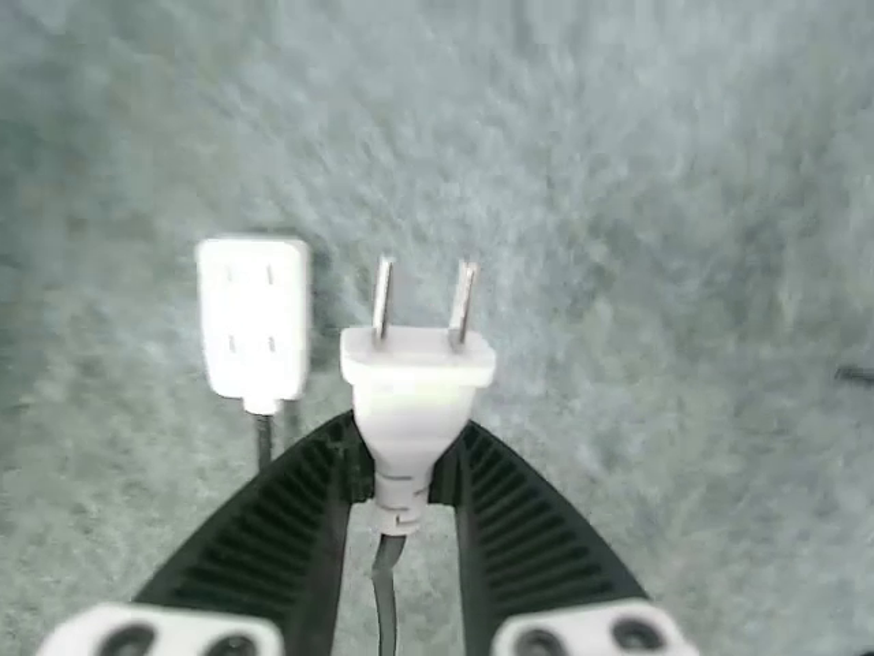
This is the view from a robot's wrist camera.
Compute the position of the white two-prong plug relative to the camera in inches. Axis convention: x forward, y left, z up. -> (4.1, 0.2, -0.3)
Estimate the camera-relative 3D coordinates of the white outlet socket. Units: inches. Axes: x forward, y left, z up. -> (7.5, 2.4, -0.1)
